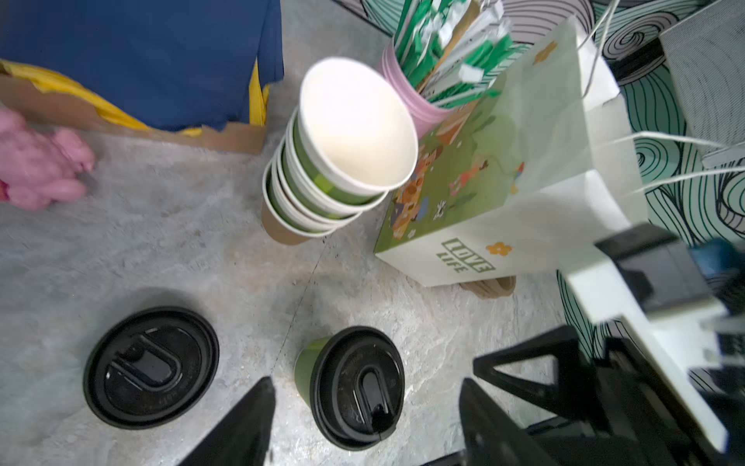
Which half of the picture (left or right) would you mask so that the lid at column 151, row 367 stays visible?
(A) left
(B) right
B
If you're looking at the cup in the image and want to look at the lid next, which way do you shift your gaze, right or left?
(A) right
(B) left
B
If you slide a card upward over the picture from the bottom, which of the cup or the lid disappears sooner?
(A) the lid
(B) the cup
A
